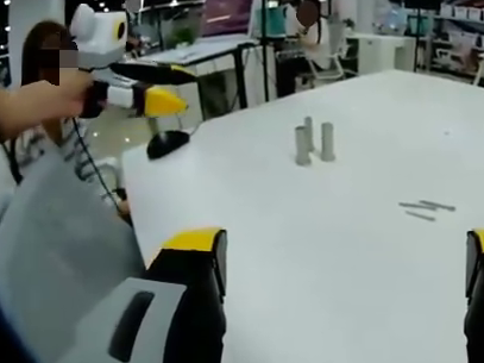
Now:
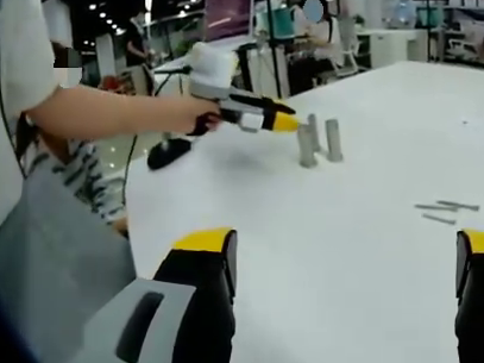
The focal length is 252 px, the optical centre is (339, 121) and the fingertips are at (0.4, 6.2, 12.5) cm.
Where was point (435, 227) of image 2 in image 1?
[417, 224]
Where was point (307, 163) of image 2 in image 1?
[301, 162]
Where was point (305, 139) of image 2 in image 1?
[301, 140]
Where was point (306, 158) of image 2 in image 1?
[301, 157]
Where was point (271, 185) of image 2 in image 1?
[266, 180]
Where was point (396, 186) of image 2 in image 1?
[383, 186]
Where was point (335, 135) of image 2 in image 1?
[330, 137]
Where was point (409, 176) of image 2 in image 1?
[395, 179]
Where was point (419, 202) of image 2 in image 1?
[402, 201]
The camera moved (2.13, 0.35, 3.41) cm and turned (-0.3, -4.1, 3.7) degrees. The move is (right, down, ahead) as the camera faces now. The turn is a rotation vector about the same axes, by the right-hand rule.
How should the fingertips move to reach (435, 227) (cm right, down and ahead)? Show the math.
In image 1: (417, 224)
Lens distortion: too large to triangulate
Estimated depth ≈ 24.2 cm
Right of the camera ≈ 10.4 cm
Down from the camera ≈ 11.4 cm
From the fingertips = (right, down, depth) − fingertips = (10.4, 11.4, 24.2) − (0.4, 6.2, 12.5) = (10.0, 5.2, 11.7) cm
Between the fingers? no
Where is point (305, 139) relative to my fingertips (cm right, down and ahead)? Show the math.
In image 1: (301, 140)
Lens distortion: small
With the camera's turn undone = (301, 140) rotated by (0.3, 4.1, -3.7) degrees = (321, 140)
Shift in x = 321 − 305 = 16 px
Pixels from centre = 321 − 339 = -18 px
Depth = (focal length × move right − pixels from centre × move ahead) / shift = (252 × 2.13 − (-18) × 3.41) / 16 = (536.76 − (-61.38)) / 16 = 598.14 / 16 = 37.4 cm
Right of the camera = (x − centre x) × depth / focal length = (305 − 339) × 37.4 / 252 = -5.0 cm
Down from the camera = (y − centre y) × depth / focal length = (139 − 121) × 37.4 / 252 = 2.7 cm
From the fingertips = (right, down, depth) − fingertips = (-5.0, 2.7, 37.4) − (0.4, 6.2, 12.5) = (-5.4, -3.5, 24.9) cm
Between the fingers? no
